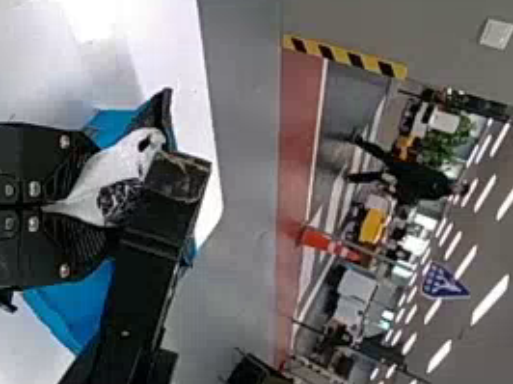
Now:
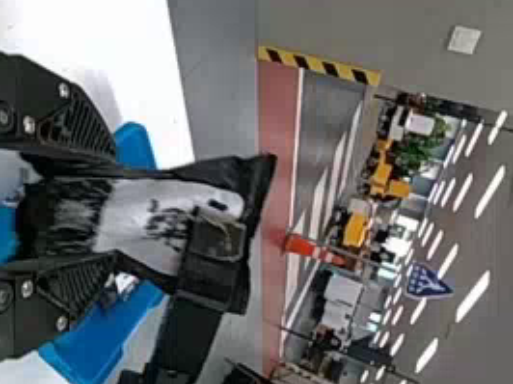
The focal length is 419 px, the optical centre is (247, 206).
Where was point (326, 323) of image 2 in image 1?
[339, 318]
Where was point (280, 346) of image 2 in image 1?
[291, 339]
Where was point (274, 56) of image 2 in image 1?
[299, 46]
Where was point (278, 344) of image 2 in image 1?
[289, 337]
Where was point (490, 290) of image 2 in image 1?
[508, 294]
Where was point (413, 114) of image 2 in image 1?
[438, 111]
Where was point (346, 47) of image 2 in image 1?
[373, 38]
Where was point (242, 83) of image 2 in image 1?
[264, 73]
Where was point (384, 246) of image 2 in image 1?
[401, 244]
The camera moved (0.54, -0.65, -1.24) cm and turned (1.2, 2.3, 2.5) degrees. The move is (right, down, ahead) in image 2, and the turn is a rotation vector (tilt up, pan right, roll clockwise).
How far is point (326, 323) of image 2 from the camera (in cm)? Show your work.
In image 1: (339, 318)
Lens distortion: small
Corrected for the turn = (339, 318) rotated by (-1.2, -2.3, -2.5) degrees = (327, 323)
Shift in x = 327 − 326 = 1 px, too small to triangulate
Depth ≈ 886.4 cm
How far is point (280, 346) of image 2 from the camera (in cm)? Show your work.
In image 1: (291, 339)
Lens distortion: small
Corrected for the turn = (291, 339) rotated by (-1.2, -2.3, -2.5) degrees = (280, 347)
Shift in y = 347 − 346 = 1 px, too small to triangulate
Depth ≈ 769.9 cm
